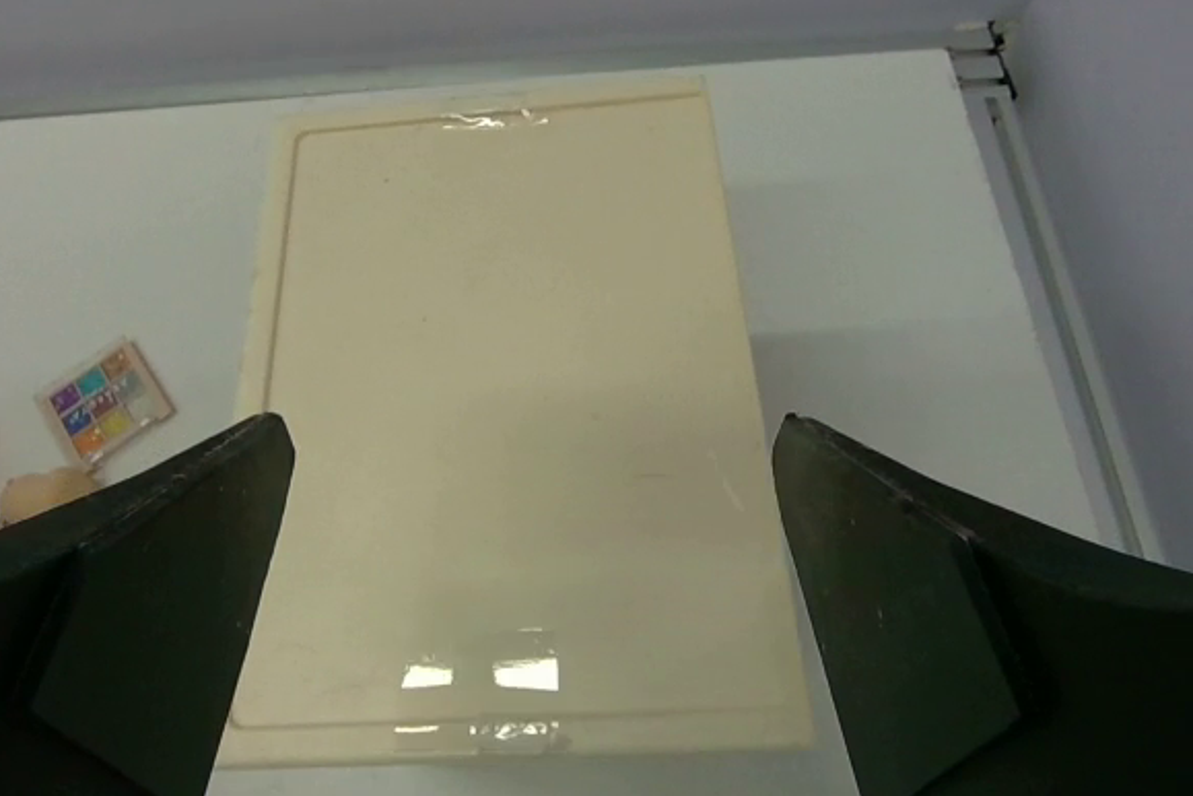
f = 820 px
To sit in the horizontal centre of the image, should the eyeshadow palette move right or left? Answer: Right.
Is the eyeshadow palette too wide for the robot's fingers, which open to 20 centimetres? Answer: No.
